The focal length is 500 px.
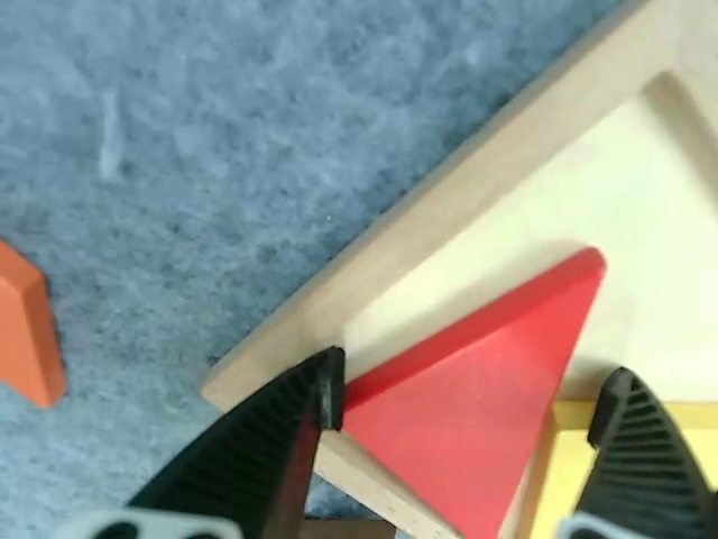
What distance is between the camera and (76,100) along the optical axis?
0.09 m

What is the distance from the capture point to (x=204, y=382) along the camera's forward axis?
117 millimetres

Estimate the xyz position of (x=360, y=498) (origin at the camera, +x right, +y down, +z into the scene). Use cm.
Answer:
(-0.3, 6.1, 13.5)

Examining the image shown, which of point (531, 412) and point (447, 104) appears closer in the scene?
point (447, 104)

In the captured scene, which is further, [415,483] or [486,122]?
[415,483]

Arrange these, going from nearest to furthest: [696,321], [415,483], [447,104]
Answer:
[447,104], [696,321], [415,483]

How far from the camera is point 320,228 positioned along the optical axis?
0.10 m

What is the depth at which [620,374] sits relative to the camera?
0.351 feet

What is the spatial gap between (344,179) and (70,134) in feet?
0.17

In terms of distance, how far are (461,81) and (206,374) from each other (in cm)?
8.6

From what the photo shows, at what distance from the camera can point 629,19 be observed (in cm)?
7.2

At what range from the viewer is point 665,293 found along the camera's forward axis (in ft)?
0.34

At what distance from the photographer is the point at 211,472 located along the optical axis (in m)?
0.08

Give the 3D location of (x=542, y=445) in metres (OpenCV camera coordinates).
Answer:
(0.041, 0.042, 0.123)

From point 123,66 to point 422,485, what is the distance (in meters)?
0.11

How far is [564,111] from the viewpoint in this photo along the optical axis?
79mm

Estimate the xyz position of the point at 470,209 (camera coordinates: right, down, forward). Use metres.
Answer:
(0.017, -0.010, 0.088)

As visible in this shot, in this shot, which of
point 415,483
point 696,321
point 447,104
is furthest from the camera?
point 415,483

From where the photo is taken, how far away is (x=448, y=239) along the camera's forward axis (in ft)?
0.30

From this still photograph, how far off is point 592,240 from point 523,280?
15 mm

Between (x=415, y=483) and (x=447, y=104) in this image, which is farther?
(x=415, y=483)

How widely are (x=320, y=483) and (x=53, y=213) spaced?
98mm
